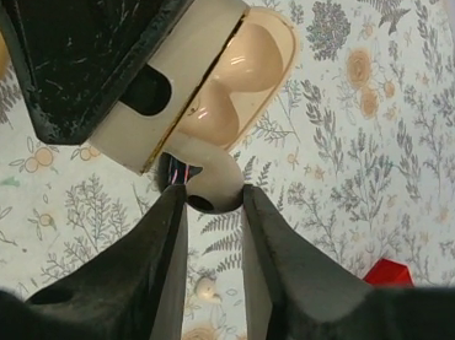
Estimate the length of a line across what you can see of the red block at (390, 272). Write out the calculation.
Actual span: about 4.1 cm
Edges: (369, 272), (408, 272)
Span in the image = 408 - 369 = 39 px
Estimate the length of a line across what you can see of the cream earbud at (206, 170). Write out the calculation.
Actual span: about 2.2 cm
Edges: (192, 137), (224, 211)
Span in the image = sqrt((224 - 192)^2 + (211 - 137)^2) = 81 px
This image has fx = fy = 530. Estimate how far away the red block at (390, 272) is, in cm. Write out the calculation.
Depth = focal length * actual span / span in the image = 530 * 4.1 / 39 = 55.7 cm
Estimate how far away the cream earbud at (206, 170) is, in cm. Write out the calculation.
Depth = focal length * actual span / span in the image = 530 * 2.2 / 81 = 14.4 cm
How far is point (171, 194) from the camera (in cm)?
13.4
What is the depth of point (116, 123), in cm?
13.1
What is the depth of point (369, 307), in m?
0.037
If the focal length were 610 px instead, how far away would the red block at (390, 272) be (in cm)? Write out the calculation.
Depth = focal length * actual span / span in the image = 610 * 4.1 / 39 = 64.1 cm
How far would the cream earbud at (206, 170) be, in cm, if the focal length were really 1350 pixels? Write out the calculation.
Depth = focal length * actual span / span in the image = 1350 * 2.2 / 81 = 36.7 cm
